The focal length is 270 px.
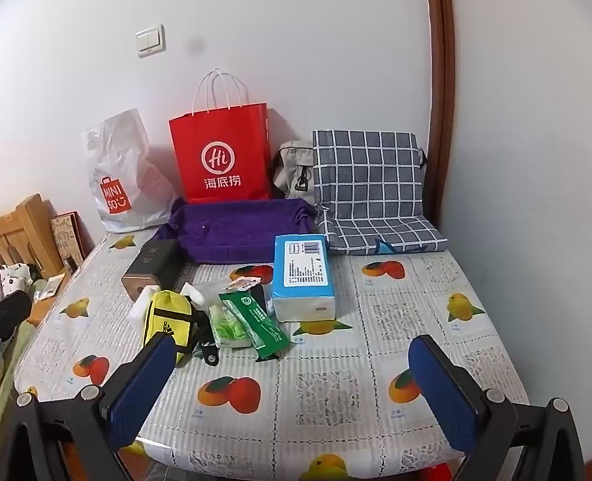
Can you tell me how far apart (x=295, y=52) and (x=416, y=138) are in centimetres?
42.6

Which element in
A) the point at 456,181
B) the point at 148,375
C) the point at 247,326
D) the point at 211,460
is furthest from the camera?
the point at 456,181

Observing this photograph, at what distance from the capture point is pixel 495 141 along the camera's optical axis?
47.0 centimetres

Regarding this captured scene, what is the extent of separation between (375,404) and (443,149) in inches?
27.89

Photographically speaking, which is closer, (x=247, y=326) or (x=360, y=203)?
(x=247, y=326)

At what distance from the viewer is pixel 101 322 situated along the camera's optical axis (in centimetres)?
39.8

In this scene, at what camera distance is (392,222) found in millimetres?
613

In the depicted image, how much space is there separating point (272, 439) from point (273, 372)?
0.094 m

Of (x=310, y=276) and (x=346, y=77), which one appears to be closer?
(x=310, y=276)

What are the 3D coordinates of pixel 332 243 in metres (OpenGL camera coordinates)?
(0.070, -0.006, -0.528)

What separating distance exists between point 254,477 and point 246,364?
15.8 centimetres

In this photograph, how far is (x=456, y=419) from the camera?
0.200ft

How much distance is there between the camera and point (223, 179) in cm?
66.4

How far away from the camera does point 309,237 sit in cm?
49.0

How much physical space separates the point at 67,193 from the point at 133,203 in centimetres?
50.6

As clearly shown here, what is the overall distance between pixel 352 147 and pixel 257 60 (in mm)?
349

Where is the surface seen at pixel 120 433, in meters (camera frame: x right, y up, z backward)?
(-0.051, -0.055, -0.052)

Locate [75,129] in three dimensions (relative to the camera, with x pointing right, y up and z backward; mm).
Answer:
(-741, 390, -647)

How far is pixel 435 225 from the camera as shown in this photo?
2.644ft

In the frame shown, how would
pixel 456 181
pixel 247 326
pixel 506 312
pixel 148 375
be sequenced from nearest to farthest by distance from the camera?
1. pixel 148 375
2. pixel 247 326
3. pixel 506 312
4. pixel 456 181

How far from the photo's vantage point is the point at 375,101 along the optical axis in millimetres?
672

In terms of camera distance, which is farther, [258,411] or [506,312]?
[506,312]

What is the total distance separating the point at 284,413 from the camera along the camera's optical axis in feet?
0.919
